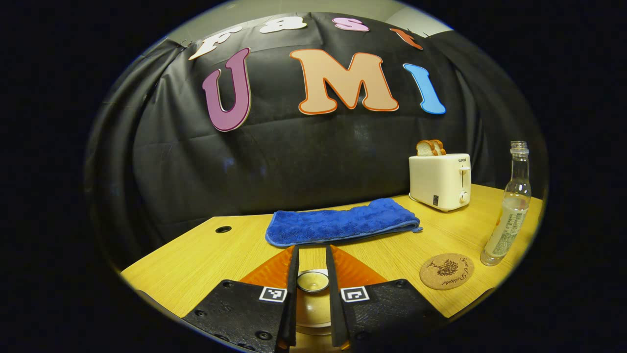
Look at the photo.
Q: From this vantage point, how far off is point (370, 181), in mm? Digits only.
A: 502
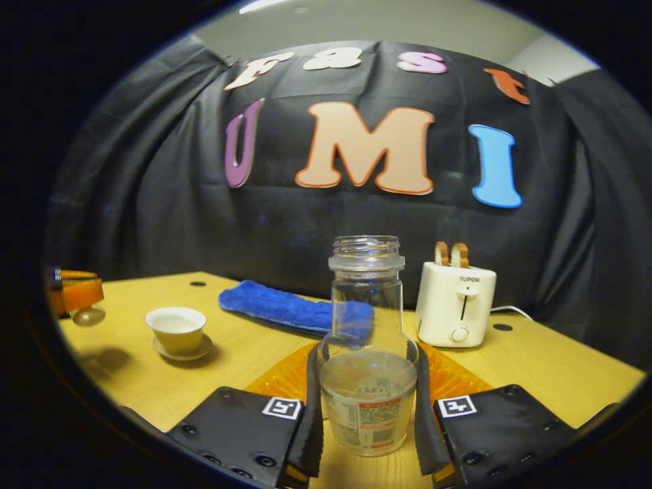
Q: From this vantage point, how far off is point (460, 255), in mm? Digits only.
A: 419
